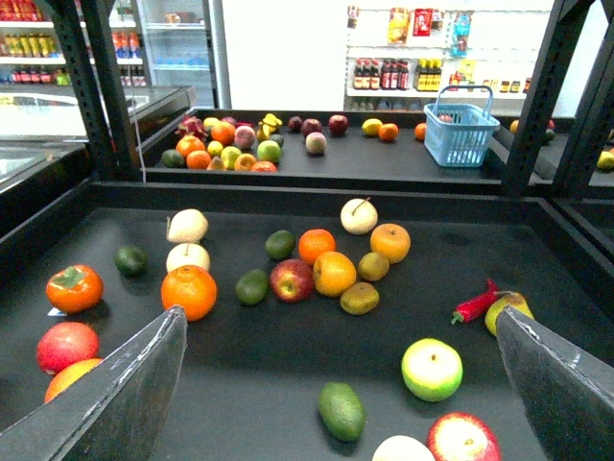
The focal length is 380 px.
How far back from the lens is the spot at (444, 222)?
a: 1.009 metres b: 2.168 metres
a
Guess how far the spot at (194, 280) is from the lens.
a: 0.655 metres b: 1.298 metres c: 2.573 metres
a
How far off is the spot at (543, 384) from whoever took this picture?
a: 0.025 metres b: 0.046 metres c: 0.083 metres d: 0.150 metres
c
